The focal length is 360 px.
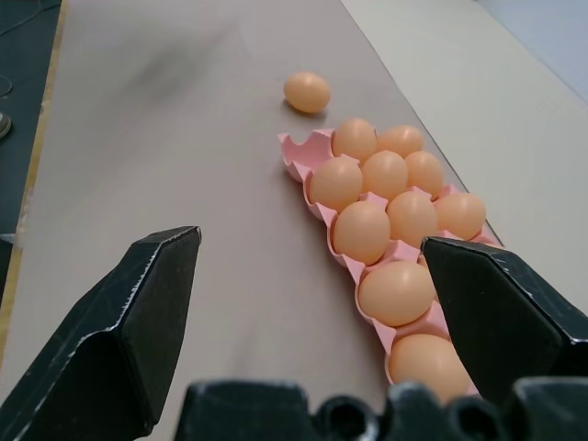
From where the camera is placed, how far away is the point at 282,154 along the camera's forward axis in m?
0.335

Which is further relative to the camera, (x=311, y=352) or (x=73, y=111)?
(x=73, y=111)

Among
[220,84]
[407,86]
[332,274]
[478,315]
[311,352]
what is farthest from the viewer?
[407,86]

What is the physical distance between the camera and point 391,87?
1.528 ft

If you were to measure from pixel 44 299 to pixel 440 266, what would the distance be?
0.714ft

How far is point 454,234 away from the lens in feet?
0.918

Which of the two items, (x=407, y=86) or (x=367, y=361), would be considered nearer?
(x=367, y=361)

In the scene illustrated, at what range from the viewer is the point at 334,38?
1.715 feet

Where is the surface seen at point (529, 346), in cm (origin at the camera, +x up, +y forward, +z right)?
(-2.2, 6.3, 4.2)

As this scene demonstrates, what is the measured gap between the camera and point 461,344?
8.5 cm

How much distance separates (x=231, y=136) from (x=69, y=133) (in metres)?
0.133

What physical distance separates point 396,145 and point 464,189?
9.8 centimetres

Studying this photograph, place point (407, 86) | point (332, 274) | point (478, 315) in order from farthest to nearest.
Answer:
1. point (407, 86)
2. point (332, 274)
3. point (478, 315)

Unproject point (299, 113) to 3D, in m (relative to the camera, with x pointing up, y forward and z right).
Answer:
(0.111, 0.381, 0.010)

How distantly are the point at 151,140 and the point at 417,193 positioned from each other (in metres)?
0.222

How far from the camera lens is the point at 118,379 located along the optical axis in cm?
6.0

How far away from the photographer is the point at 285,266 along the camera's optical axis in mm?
263

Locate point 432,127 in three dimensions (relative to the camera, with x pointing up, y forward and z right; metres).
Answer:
(0.109, 0.426, 0.168)

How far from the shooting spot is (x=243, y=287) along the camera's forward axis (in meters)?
0.243

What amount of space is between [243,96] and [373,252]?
0.227 metres

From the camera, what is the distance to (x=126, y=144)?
11.70 inches

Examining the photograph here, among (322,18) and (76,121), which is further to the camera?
(322,18)
